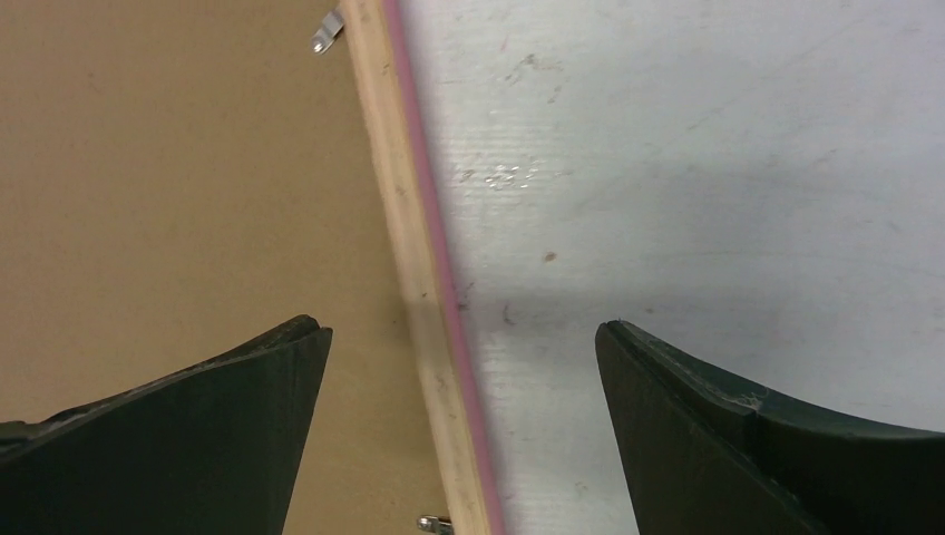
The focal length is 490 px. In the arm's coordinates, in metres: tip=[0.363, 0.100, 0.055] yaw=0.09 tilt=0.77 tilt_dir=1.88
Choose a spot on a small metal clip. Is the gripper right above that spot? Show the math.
Small metal clip: pixel (332, 22)
Going straight down, the gripper lands at: (484, 298)
Offset right in the image ≈ -0.061 m
Offset up in the image ≈ 0.108 m
Image right, in the arm's axes = (cos(yaw), sin(yaw)) = (cos(0.09), sin(0.09)) = (0.996, 0.090)
Image up, in the arm's axes = (-sin(yaw), cos(yaw)) = (-0.090, 0.996)
Move = offset right * image right + offset up * image up = -0.061 * (0.996, 0.090) + 0.108 * (-0.090, 0.996) = (-0.070, 0.102) m
Target = tip + move = (0.363, 0.100) + (-0.070, 0.102) = (0.293, 0.202) m
Distance to move = sqrt((-0.070)^2 + 0.102^2) = 0.124 m
Lined up (within 0.02 m)? 0.124 >= 0.02, so no
